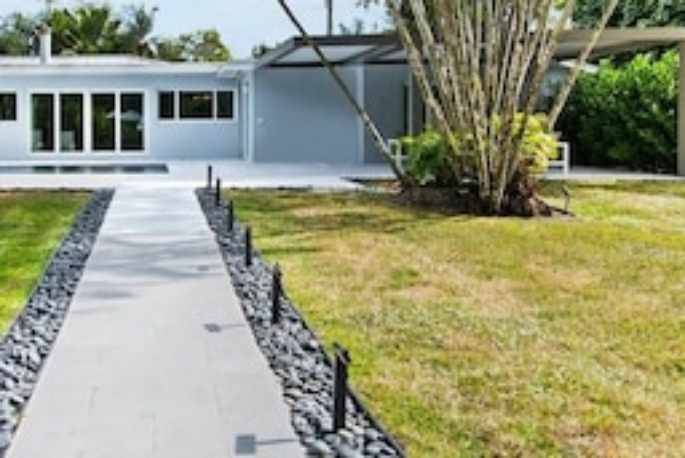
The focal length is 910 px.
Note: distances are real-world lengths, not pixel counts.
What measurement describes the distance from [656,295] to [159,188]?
9.59 meters

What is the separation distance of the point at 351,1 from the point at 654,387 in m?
27.1

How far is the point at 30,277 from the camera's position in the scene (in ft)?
27.0

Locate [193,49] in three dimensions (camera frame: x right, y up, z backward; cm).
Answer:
(-718, 872, -4335)

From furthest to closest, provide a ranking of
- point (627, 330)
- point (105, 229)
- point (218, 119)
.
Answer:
1. point (218, 119)
2. point (105, 229)
3. point (627, 330)

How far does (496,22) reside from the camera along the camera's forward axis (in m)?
12.8

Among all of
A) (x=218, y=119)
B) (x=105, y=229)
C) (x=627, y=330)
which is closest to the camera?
(x=627, y=330)

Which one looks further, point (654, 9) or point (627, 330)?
point (654, 9)

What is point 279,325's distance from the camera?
274 inches

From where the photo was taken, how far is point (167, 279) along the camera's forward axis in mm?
8456

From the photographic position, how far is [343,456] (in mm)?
4532

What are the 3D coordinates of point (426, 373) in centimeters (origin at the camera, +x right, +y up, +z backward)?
(48, -87, -603)

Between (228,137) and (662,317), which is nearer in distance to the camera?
(662,317)

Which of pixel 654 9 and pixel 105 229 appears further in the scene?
pixel 654 9

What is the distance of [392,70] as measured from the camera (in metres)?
23.8

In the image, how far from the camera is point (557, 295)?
848 centimetres

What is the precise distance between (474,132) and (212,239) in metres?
4.37

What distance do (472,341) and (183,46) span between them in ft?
126

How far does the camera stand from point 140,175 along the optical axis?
19061 millimetres

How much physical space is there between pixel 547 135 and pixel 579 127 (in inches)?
351

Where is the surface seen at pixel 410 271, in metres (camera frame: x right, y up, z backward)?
(0.60, -0.39, -9.30)

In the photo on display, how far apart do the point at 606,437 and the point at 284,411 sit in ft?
5.28

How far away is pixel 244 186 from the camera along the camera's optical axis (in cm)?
1674
